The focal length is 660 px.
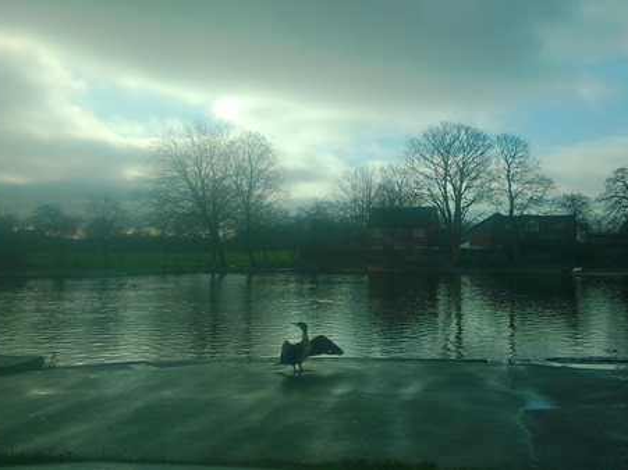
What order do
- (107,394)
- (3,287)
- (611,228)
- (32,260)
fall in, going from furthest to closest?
(611,228) > (32,260) > (3,287) > (107,394)

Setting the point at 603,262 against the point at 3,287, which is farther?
the point at 603,262

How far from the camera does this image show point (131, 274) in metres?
50.3

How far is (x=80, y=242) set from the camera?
207 feet

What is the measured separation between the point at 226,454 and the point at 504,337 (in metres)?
12.3

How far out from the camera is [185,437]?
7010 millimetres

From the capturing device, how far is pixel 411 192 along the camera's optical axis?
2609 inches

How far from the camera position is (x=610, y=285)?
123 ft

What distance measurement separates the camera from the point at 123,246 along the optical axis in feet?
240

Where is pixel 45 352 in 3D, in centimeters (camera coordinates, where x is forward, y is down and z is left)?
(1530, 264, 600)

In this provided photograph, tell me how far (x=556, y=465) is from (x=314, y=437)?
2.44 m

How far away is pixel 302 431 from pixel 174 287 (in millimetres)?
31871

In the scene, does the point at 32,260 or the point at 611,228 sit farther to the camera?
the point at 611,228

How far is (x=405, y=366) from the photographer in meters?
11.5

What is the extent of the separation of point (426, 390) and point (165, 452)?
4.21m

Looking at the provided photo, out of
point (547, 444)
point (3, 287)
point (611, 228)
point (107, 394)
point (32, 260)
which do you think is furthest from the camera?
point (611, 228)

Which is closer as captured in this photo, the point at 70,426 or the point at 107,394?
the point at 70,426

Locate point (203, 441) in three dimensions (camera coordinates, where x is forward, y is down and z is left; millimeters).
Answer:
(6832, 2099, 1112)

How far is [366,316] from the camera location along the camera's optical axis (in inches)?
876

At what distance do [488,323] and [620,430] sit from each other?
44.2ft

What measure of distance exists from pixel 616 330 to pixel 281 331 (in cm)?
946

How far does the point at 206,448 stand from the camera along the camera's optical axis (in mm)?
6593

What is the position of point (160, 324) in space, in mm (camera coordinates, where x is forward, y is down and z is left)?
(20546, 2732, 4642)
